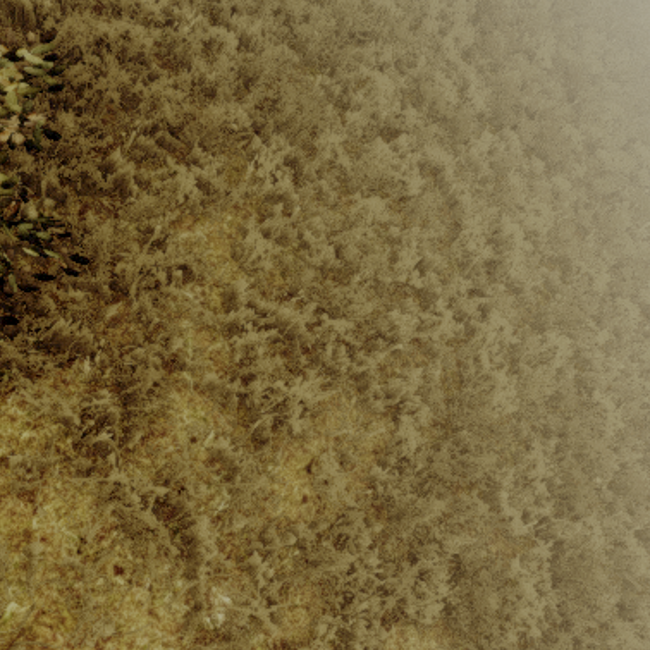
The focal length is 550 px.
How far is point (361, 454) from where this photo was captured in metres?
5.48

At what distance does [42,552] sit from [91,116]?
356cm

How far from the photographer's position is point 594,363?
7.47 meters

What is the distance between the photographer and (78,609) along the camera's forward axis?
13.2 ft

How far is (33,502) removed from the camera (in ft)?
13.4

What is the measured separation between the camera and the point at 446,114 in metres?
7.62

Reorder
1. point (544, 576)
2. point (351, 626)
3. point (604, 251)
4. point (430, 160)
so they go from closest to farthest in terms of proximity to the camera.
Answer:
point (351, 626) < point (544, 576) < point (430, 160) < point (604, 251)

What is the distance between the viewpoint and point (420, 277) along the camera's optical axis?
666 centimetres

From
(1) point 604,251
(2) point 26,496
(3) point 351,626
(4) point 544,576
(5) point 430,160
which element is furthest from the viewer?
(1) point 604,251

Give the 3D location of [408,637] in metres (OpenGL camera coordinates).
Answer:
(0.76, -2.70, -5.05)

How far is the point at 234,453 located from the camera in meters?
4.61

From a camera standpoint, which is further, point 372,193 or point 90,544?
point 372,193

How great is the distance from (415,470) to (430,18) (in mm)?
7975

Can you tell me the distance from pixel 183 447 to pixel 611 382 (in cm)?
573

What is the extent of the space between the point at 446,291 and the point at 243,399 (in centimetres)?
273

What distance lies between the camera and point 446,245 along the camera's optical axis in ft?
24.0

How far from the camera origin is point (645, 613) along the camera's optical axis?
611cm

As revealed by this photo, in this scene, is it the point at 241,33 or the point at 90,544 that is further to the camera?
the point at 241,33

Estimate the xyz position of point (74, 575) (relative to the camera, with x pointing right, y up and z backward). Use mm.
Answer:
(-1643, -1645, -4069)

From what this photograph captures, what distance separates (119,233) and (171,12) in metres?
3.02

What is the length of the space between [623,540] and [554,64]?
9.78 metres

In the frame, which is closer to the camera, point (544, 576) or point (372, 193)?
point (544, 576)

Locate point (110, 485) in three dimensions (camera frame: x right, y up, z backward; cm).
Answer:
(-144, -108, -408)
